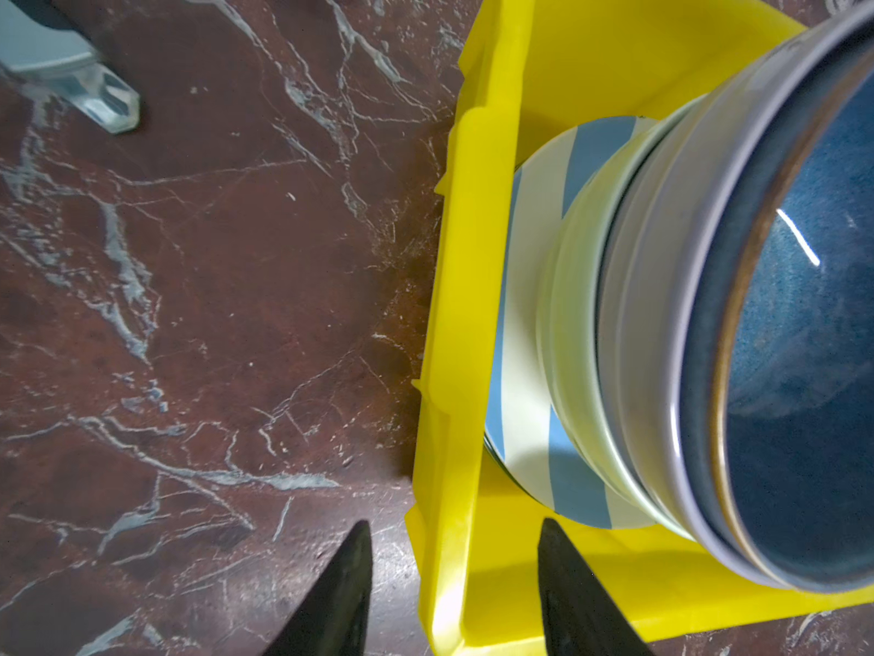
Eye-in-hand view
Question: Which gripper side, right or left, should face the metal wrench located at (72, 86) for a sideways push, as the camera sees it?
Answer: Left.

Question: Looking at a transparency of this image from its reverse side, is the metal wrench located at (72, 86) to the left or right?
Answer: Right.

